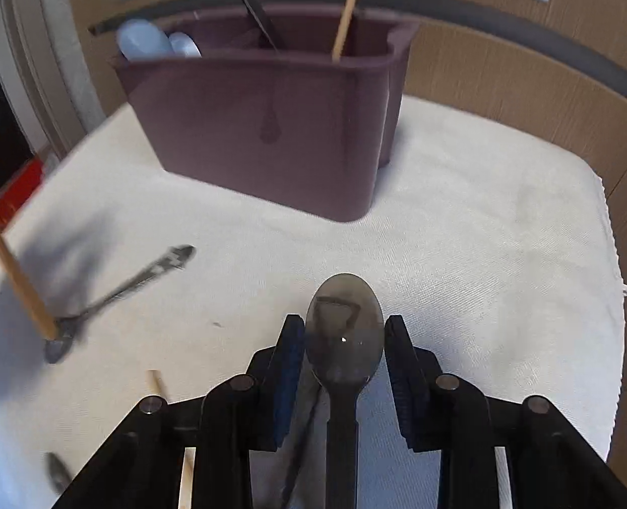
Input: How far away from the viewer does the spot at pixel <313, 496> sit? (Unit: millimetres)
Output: 103 millimetres
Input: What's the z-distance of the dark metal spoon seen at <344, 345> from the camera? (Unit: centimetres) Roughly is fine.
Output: 12 centimetres
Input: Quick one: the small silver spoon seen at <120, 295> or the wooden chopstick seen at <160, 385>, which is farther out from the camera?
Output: the small silver spoon
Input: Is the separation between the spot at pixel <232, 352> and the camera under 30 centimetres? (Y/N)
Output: Y
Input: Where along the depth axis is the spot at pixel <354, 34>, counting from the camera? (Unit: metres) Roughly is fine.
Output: 0.15 metres
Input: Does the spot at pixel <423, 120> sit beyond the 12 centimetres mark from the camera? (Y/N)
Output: Y
